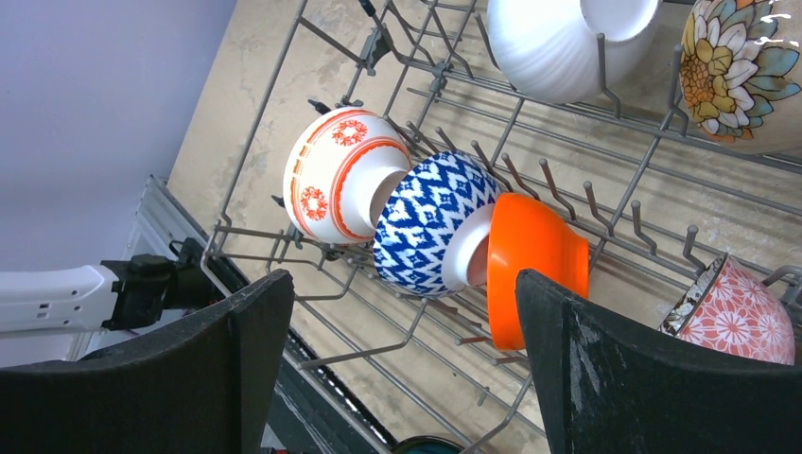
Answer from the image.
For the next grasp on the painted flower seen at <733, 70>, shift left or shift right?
right
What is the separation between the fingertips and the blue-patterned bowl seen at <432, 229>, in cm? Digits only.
11.7
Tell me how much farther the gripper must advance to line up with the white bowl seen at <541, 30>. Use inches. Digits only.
6.9
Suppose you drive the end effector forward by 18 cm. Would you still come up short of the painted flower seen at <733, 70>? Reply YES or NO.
NO
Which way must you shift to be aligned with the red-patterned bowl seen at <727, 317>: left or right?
right
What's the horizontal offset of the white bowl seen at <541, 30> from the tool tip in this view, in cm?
8.4 right
